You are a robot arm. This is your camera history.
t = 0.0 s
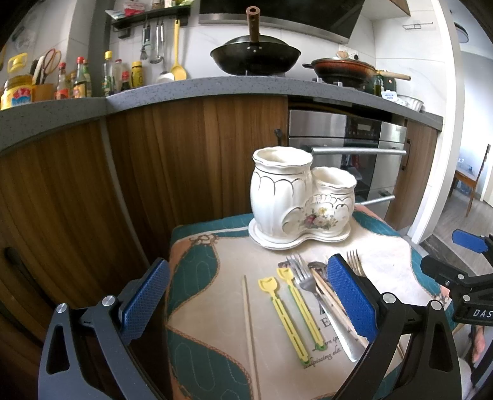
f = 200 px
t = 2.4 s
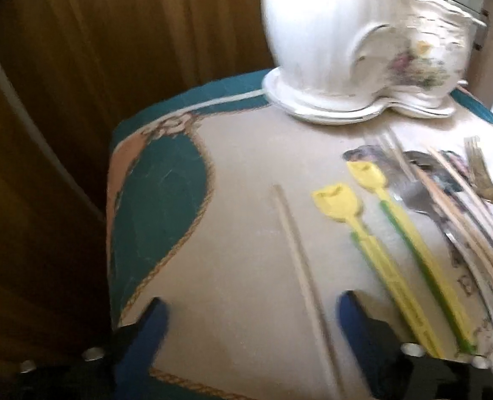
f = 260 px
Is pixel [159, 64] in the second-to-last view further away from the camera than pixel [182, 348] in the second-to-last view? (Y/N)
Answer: Y
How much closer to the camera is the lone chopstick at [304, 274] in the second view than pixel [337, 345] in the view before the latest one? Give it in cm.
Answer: 3.9
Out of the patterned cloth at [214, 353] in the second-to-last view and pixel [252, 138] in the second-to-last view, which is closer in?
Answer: patterned cloth at [214, 353] in the second-to-last view
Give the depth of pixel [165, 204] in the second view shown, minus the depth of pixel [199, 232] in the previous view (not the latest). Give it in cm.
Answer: -19.5
